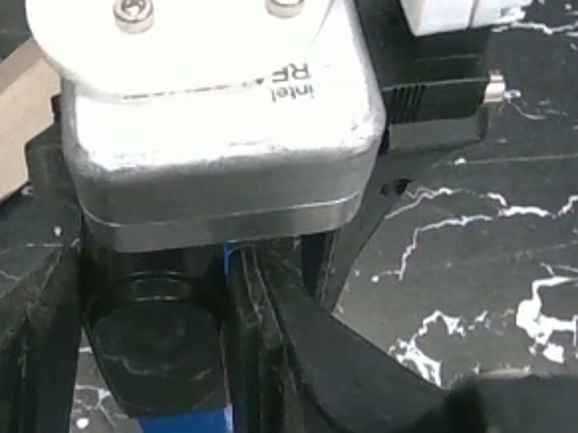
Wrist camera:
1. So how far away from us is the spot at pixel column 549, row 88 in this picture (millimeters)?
329 mm
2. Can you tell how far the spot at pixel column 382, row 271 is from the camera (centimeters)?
30.3 cm
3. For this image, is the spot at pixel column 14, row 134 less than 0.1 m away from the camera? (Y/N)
N
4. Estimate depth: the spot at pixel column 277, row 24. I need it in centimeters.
10.0 cm
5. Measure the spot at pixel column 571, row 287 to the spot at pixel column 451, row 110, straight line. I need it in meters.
0.219 m
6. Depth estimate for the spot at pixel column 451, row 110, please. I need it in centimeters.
11.0 cm
